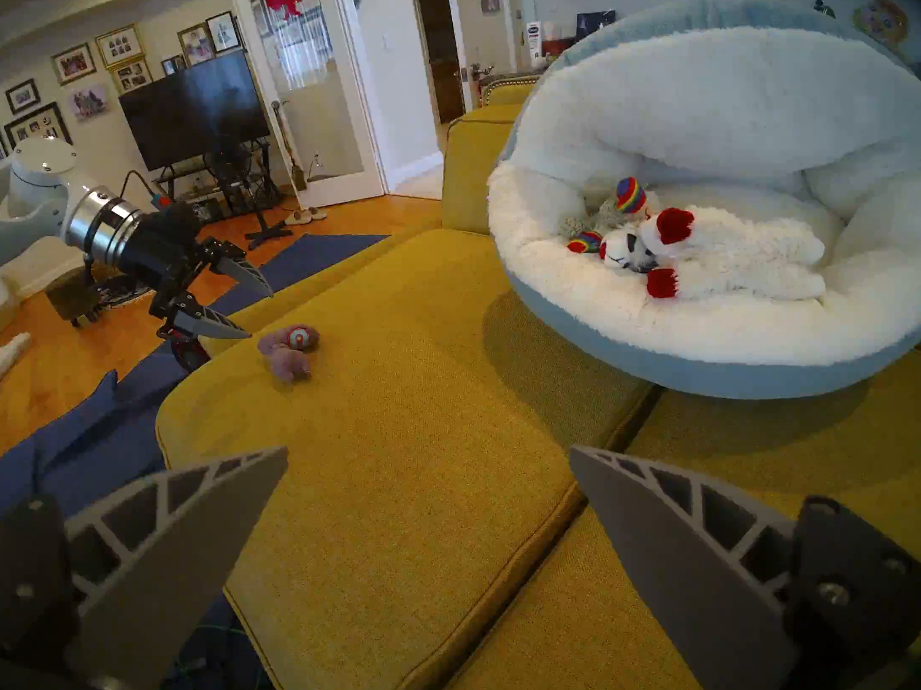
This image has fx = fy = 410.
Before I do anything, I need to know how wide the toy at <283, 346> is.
7.6 cm.
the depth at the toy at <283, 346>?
56.0 cm.
